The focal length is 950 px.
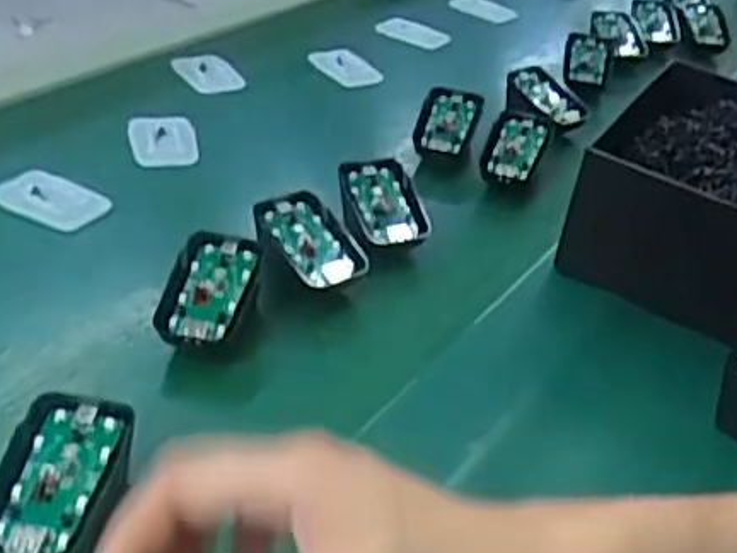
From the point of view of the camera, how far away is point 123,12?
90.5 cm

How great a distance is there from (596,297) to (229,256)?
0.22 metres

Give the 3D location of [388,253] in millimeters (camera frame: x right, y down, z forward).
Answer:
(12, -14, 574)

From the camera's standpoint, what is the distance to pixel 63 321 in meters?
0.63

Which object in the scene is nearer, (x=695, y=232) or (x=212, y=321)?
(x=212, y=321)

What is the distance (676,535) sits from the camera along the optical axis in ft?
0.97

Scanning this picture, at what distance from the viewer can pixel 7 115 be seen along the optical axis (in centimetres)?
67.5

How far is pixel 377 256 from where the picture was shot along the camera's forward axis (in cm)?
56.7

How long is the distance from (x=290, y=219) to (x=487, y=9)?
1.735 ft

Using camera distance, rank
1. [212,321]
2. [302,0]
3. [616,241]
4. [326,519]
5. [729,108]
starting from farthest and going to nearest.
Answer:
1. [302,0]
2. [729,108]
3. [616,241]
4. [212,321]
5. [326,519]

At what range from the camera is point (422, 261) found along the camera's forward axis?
581 millimetres

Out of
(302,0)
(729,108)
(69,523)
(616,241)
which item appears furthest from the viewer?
(302,0)

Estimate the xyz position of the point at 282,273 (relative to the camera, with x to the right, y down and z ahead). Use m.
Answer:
(-0.047, -0.002, 0.525)

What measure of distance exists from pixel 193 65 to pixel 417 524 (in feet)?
1.94

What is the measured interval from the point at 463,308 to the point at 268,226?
124 mm

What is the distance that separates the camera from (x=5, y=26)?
31.99 inches

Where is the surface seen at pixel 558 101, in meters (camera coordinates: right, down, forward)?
(0.155, -0.143, 0.762)

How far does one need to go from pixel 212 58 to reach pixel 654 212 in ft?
1.37

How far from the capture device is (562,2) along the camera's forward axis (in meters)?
1.08

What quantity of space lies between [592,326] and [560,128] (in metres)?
0.23

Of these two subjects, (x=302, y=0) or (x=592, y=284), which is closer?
(x=592, y=284)

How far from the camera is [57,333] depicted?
2.086ft
